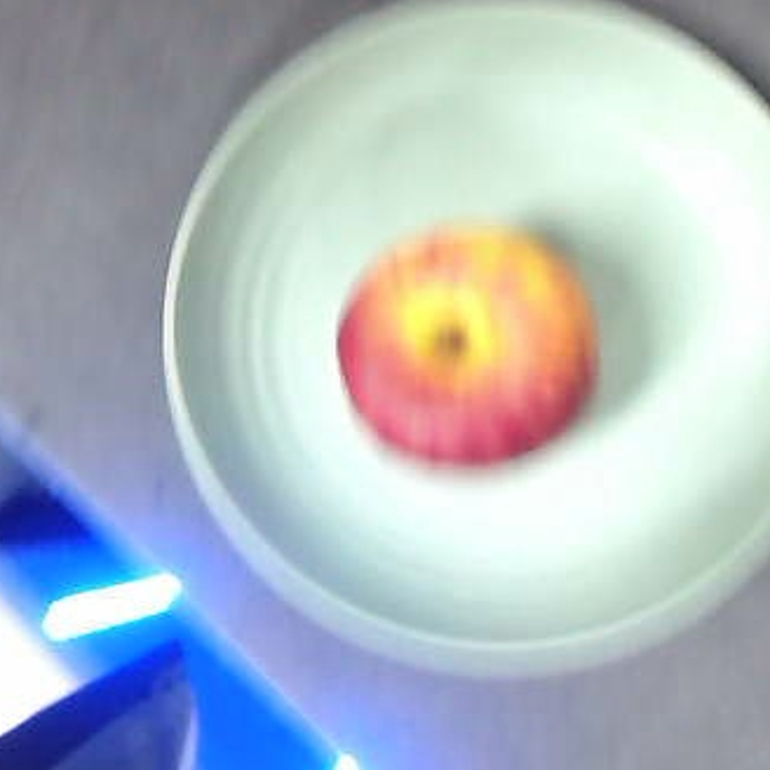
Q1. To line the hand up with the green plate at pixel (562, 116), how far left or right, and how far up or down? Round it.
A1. Right: 0.02m, up: 0.06m

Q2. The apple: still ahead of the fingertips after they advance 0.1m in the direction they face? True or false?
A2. True

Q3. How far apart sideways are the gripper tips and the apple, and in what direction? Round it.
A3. Left: 0.01m

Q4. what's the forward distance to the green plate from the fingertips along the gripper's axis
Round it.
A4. 0.22m

